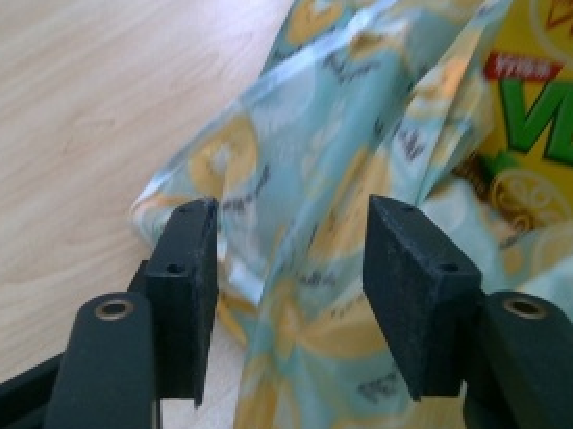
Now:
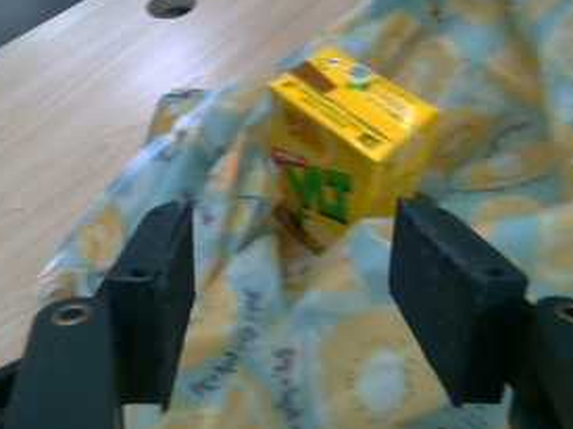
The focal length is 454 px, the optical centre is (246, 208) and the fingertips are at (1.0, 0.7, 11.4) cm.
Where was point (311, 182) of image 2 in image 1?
[549, 109]
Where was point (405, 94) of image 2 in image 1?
out of view
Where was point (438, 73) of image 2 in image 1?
out of view
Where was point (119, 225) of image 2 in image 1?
[253, 145]
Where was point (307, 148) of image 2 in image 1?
out of view
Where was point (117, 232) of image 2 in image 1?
[249, 153]
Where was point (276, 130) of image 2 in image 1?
[518, 19]
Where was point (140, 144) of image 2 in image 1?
[261, 55]
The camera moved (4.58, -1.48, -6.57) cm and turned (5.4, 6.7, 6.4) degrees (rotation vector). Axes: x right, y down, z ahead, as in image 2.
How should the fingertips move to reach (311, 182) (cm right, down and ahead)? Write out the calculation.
Same point in image 1: (549, 109)
Lens distortion: small
With the camera's turn undone = (549, 109) rotated by (-5.4, -6.7, -6.4) degrees = (464, 130)
Parallax in x = 464 - 311 = 153 px
Pixels from centre = 464 - 246 = 218 px
Depth = (focal length · move right - pixels from centre · move ahead) / parallax = (454 · 4.58 - 218 · (-6.57)) / 153 = (2079.32 - (-1432.26)) / 153 = 3511.58 / 153 = 23.0 cm
Right of the camera = (x - centre x) · depth / focal length = (311 - 246) · 23.0 / 454 = 3.3 cm
Down from the camera = (y - centre y) · depth / focal length = (182 - 208) · 23.0 / 454 = -1.3 cm
From the fingertips = (right, down, depth) - fingertips = (3.3, -1.3, 23.0) - (1.0, 0.7, 11.4) = (2.3, -2.0, 11.6) cm
If I closed now, would that point be between the fingertips? no
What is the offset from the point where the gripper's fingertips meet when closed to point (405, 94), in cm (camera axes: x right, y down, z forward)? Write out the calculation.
Same point in image 1: out of view, so can't triangulate
Depth ≈ 18.8 cm
Right of the camera = (x - centre x) · depth / focal length = (405 - 246) · 18.8 / 454 = 6.6 cm
Down from the camera = (y - centre y) · depth / focal length = (94 - 208) · 18.8 / 454 = -4.7 cm
From the fingertips = (right, down, depth) - fingertips = (6.6, -4.7, 18.8) - (1.0, 0.7, 11.4) = (5.6, -5.4, 7.4) cm
If I closed now, would that point be between the fingertips? no
